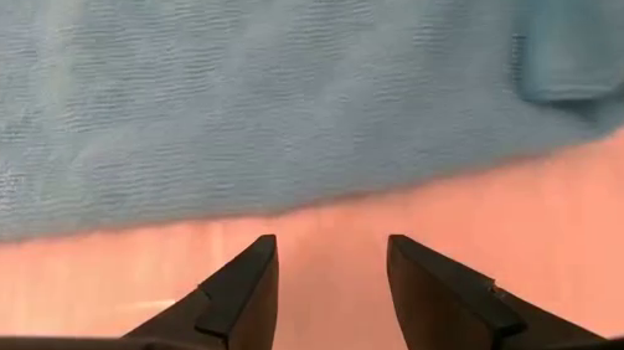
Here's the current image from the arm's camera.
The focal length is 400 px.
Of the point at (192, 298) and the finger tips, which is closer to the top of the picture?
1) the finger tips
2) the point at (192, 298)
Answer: 1
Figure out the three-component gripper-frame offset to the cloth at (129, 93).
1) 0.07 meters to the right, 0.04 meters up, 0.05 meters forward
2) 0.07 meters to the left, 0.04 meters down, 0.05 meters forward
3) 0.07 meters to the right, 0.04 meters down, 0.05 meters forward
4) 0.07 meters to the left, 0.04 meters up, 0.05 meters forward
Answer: 4
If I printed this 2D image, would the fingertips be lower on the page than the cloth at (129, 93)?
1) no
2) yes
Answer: 2
